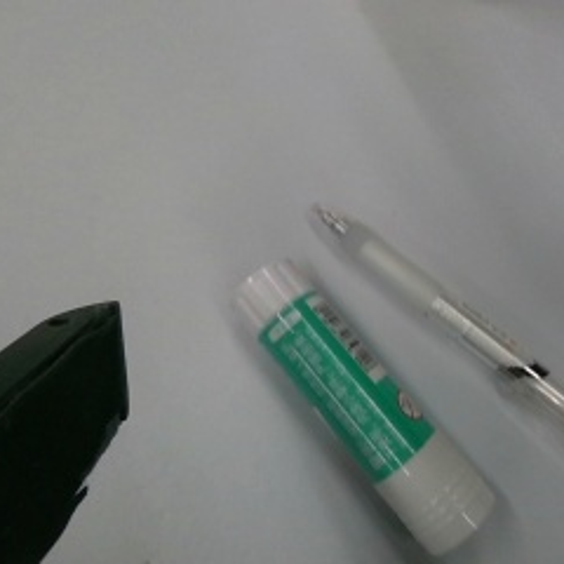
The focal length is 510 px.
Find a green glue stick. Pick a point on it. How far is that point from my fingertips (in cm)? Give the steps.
Where the fingertips would meet: at (356, 321), depth ≈ 11.2 cm
Green glue stick: at (426, 478), depth ≈ 14.3 cm
Ahead = object depth − fingertip depth = 14.3 − 11.2 = 3.1 cm
Right of the fingertips ≈ 2.2 cm
Down from the fingertips ≈ 4.6 cm
Distance = √(ahead² + right² + down²) = √(3.1² + 2.2² + 4.6²) = 6.0 cm
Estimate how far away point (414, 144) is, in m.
0.189
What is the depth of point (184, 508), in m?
0.161
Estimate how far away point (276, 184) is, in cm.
18.7
